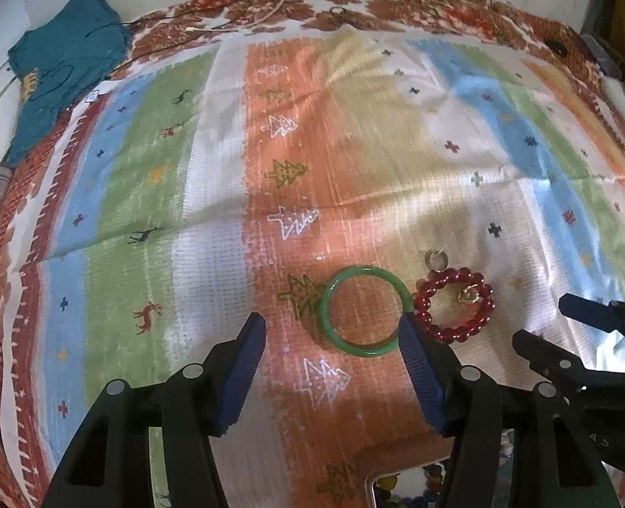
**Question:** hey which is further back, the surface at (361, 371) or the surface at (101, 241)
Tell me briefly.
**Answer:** The surface at (101, 241) sits farther back.

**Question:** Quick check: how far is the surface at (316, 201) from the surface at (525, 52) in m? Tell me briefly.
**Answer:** They're about 0.80 metres apart.

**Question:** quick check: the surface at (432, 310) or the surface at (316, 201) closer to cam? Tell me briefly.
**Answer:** That would be the surface at (432, 310).

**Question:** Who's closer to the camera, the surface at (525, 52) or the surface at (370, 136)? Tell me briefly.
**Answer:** The surface at (370, 136) is nearer.

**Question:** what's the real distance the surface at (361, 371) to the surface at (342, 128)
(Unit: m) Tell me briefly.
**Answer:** I get 0.25 metres.

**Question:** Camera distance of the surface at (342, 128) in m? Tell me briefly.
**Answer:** The surface at (342, 128) sits about 0.29 metres away.

